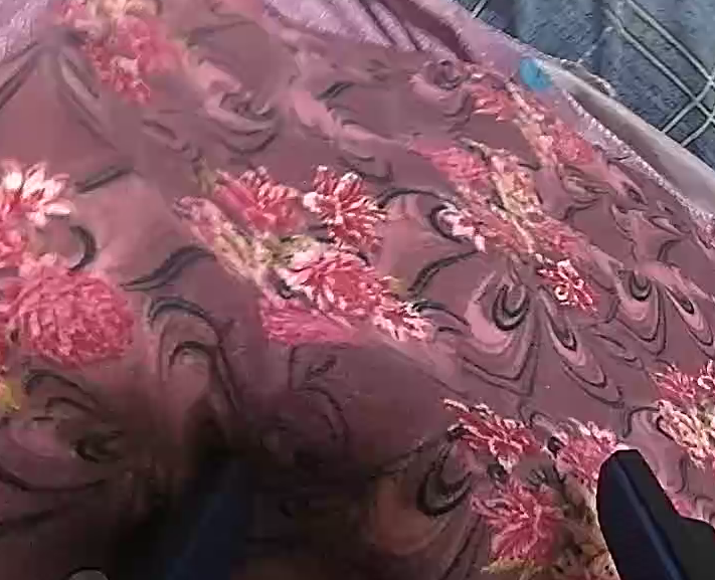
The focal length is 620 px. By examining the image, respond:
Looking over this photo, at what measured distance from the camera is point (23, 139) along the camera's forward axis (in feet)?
0.33

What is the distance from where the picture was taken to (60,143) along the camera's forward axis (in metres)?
0.11

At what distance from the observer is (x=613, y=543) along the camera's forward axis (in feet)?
0.33

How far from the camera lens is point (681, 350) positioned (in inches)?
7.86

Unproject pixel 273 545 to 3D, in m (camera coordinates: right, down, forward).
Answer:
(-0.016, 0.046, 0.105)

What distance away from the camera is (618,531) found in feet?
0.32

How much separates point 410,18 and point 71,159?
0.675 ft

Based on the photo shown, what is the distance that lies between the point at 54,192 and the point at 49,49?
40 millimetres

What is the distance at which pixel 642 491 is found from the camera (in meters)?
0.10

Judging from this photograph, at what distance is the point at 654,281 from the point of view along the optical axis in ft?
0.72

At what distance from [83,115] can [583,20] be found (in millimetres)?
266

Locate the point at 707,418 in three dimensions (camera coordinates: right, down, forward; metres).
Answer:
(0.118, 0.044, 0.183)

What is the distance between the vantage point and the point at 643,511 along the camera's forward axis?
0.296 feet

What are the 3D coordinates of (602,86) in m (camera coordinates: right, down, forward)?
(0.128, -0.109, 0.299)

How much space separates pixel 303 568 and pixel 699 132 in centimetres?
32.3

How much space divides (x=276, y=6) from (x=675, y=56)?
0.21 m

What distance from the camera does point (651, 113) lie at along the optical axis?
1.017ft
